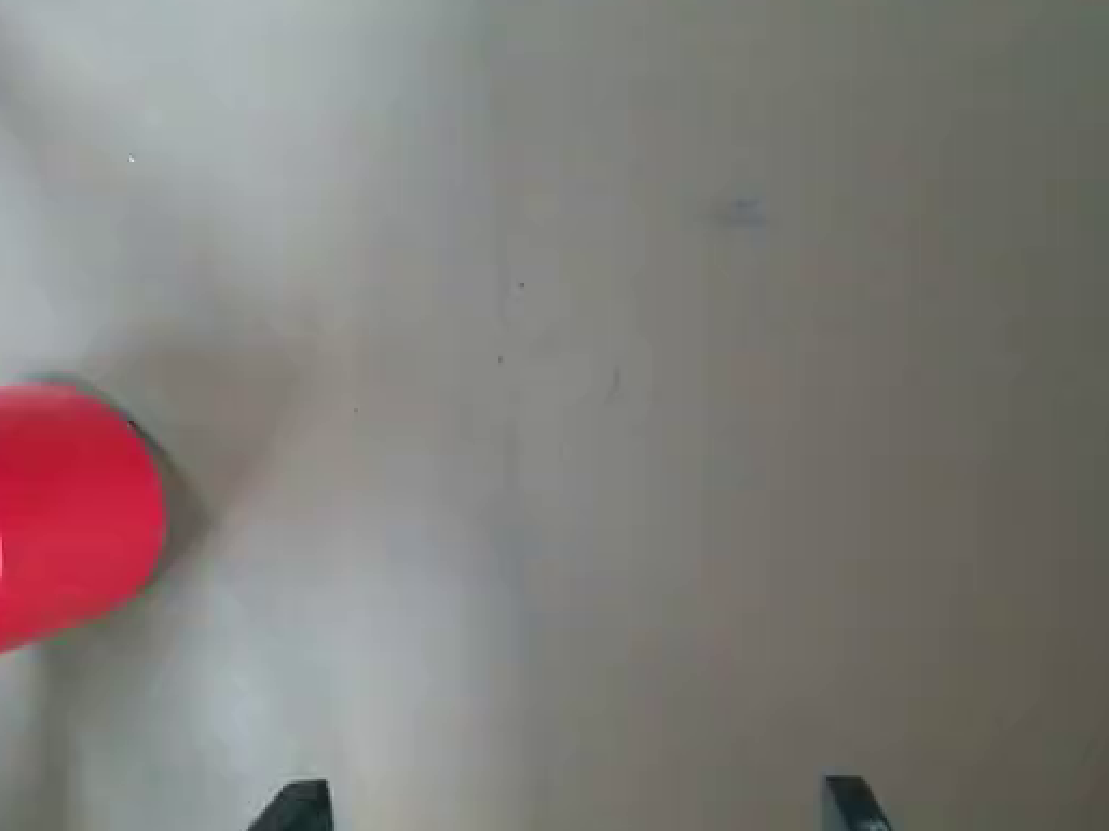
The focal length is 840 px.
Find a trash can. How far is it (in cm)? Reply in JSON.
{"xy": [35, 525], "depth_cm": 50.0}
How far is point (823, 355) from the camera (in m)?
0.601
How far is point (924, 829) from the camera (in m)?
0.645
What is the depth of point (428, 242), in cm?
60.4
